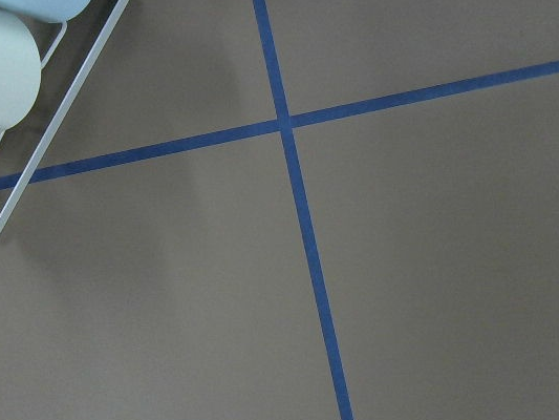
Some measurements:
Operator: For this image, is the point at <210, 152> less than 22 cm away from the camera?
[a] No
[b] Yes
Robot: a
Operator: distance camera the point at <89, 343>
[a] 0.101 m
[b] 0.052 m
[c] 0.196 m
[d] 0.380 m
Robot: d
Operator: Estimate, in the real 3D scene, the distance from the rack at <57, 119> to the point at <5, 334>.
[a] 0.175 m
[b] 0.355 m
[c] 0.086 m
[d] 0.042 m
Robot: a
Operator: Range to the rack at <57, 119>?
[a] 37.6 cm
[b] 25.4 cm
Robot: a
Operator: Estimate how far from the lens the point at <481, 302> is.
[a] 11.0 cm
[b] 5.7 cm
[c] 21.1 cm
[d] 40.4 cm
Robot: d
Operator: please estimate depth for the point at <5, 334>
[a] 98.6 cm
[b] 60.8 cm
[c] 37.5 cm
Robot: c
